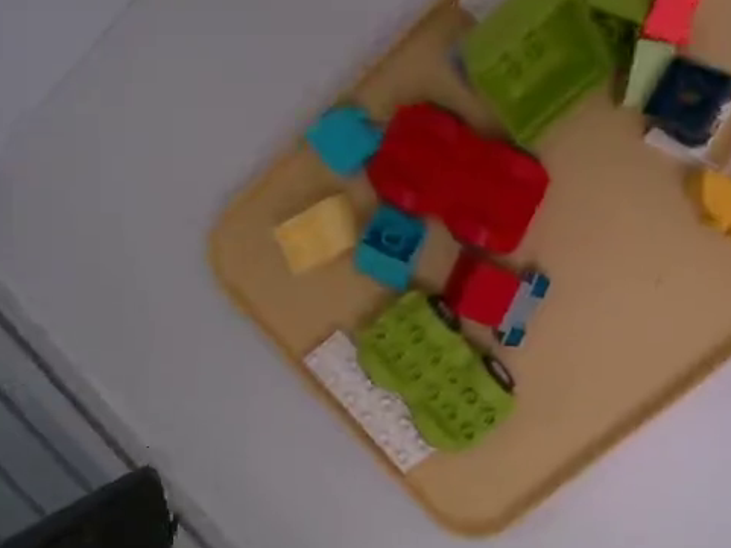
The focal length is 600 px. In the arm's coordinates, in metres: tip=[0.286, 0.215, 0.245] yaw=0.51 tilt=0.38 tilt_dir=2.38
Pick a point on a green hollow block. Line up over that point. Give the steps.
Green hollow block: at (535, 58)
Going straight down, the gripper lands at: (506, 302)
Offset right in the image ~ 0.016 m
Offset up in the image ~ 0.134 m
Image right, in the arm's axes = (cos(yaw), sin(yaw)) = (cos(0.51), sin(0.51)) = (0.873, 0.488)
Image up, in the arm's axes = (-sin(yaw), cos(yaw)) = (-0.488, 0.873)
Move = offset right * image right + offset up * image up = 0.016 * (0.873, 0.488) + 0.134 * (-0.488, 0.873) = (-0.051, 0.125) m
Goal = tip + move = (0.286, 0.215) + (-0.051, 0.125) = (0.235, 0.340) m
Distance to move = sqrt((-0.051)**2 + 0.125**2) = 0.135 m
Lined up to begin with (within 0.02 m)? 0.135 >= 0.02, so no
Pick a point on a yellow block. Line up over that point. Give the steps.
Yellow block: at (315, 234)
Going straight down, the gripper lands at: (506, 302)
Offset right in the image ~ -0.113 m
Offset up in the image ~ 0.040 m
Image right, in the arm's axes = (cos(yaw), sin(yaw)) = (cos(0.51), sin(0.51)) = (0.873, 0.488)
Image up, in the arm's axes = (-sin(yaw), cos(yaw)) = (-0.488, 0.873)
Move = offset right * image right + offset up * image up = -0.113 * (0.873, 0.488) + 0.040 * (-0.488, 0.873) = (-0.118, -0.020) m
Goal = tip + move = (0.286, 0.215) + (-0.118, -0.020) = (0.168, 0.195) m
Distance to move = sqrt((-0.118)**2 + (-0.020)**2) = 0.120 m
Lined up to begin with (within 0.02 m)? 0.120 >= 0.02, so no
